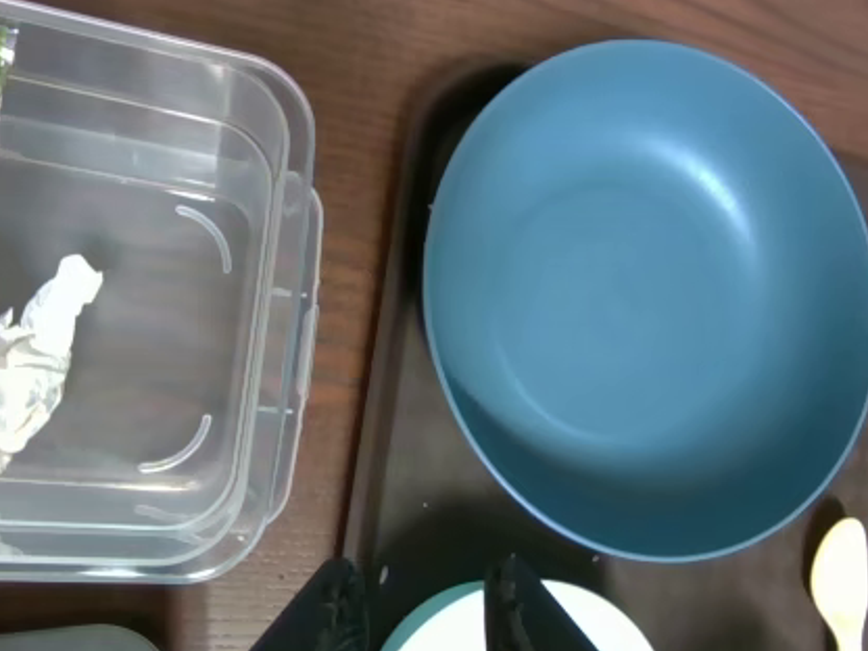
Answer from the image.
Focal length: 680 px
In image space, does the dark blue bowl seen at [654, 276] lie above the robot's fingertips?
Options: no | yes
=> yes
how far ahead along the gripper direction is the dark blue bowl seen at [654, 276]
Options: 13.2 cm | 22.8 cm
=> 22.8 cm
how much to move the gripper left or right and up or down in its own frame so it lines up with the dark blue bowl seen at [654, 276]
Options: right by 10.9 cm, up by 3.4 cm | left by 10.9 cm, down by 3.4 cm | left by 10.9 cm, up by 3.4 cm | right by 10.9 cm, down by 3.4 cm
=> right by 10.9 cm, down by 3.4 cm
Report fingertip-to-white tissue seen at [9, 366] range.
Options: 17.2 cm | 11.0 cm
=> 17.2 cm
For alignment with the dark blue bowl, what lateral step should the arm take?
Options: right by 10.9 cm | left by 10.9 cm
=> right by 10.9 cm
